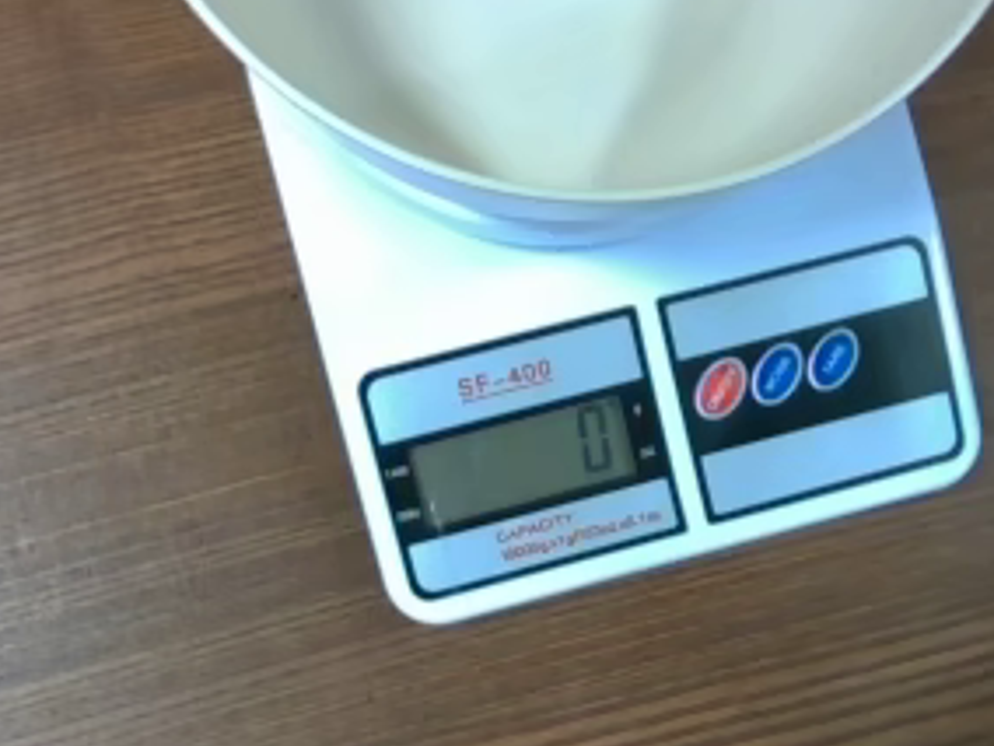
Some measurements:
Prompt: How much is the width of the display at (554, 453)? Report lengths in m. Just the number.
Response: 0.020

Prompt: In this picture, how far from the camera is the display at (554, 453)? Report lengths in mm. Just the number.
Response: 271

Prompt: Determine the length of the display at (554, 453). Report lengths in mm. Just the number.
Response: 50

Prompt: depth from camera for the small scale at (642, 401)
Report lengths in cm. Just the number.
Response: 27.2

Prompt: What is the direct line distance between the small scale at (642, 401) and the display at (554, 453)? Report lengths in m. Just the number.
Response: 0.024

